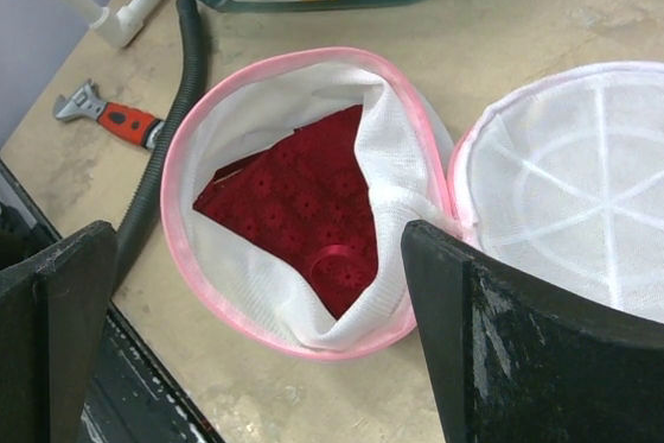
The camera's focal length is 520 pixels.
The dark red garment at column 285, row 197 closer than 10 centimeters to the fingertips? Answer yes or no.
No.
